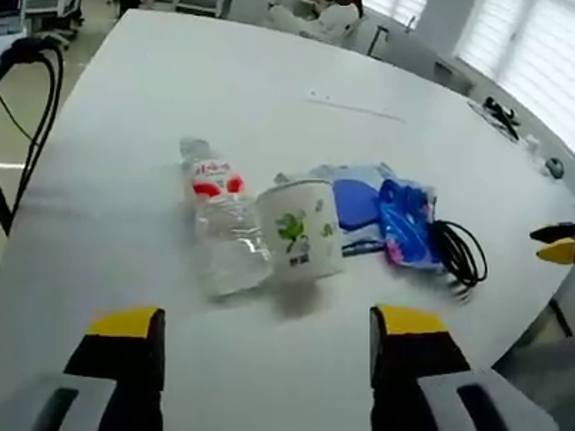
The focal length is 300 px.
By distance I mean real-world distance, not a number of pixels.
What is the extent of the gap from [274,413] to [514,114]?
2008mm

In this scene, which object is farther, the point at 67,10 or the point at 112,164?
the point at 67,10

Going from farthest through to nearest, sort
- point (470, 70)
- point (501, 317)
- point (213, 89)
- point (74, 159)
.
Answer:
point (470, 70) > point (213, 89) > point (501, 317) > point (74, 159)

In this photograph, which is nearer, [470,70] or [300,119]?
[300,119]

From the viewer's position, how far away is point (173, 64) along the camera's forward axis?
1.710 feet

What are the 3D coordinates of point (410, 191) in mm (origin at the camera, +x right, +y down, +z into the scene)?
(169, -29, 392)

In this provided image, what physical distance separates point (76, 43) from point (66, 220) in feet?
9.894

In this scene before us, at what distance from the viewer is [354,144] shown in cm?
52.0

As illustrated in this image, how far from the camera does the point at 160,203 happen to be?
0.291 m

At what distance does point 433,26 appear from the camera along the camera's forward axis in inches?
102.79

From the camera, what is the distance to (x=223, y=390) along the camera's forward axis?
0.195 metres

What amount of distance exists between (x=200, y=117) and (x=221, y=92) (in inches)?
4.26

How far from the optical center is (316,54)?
0.899 meters

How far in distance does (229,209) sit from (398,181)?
9.90 inches

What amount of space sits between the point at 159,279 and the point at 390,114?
2.210 ft

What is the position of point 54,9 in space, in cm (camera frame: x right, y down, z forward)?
(-195.3, -166.8, 150.5)

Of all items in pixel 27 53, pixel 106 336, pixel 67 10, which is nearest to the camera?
pixel 106 336

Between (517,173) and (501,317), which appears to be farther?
(517,173)

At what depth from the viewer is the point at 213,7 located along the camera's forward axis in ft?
8.170

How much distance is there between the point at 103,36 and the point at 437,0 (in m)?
3.715

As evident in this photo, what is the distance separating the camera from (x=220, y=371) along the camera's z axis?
205mm

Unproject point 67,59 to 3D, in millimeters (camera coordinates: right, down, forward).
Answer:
(-1859, -1267, 1792)

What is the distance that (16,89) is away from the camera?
52.42 inches
